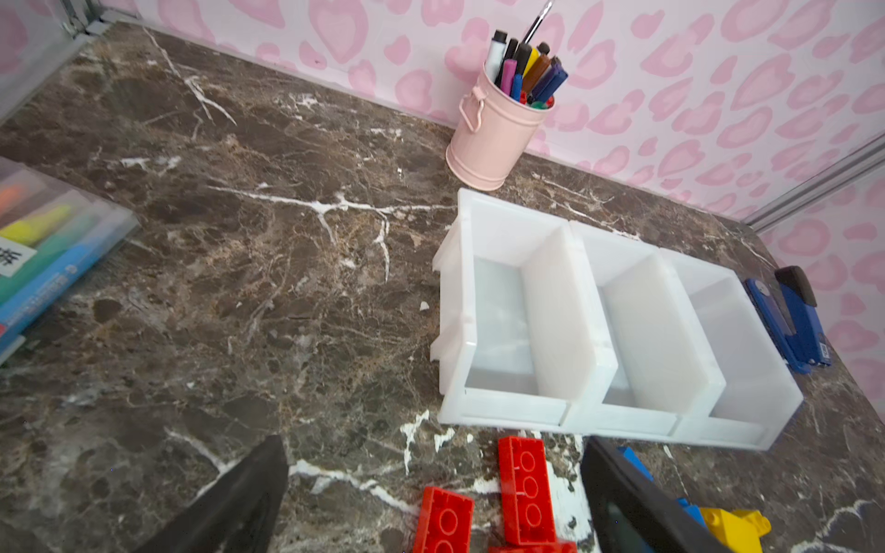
Which side should the gripper move toward to decrease its distance from the pink cup at (499, 123)? Answer in JSON.
Answer: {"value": "right"}
Tell me if the pink cup at (499, 123) is up or down from the red lego at (447, 509) in this photo. Answer in JSON.
Answer: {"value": "up"}
Are my jaws positioned on the right of the red lego at (447, 509)? Answer in JSON.
Answer: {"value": false}
The red lego at (447, 509) stays put; to reach it, must the pink cup at (499, 123) move farther from the camera or closer to it? Answer in JSON.
Answer: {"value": "closer"}
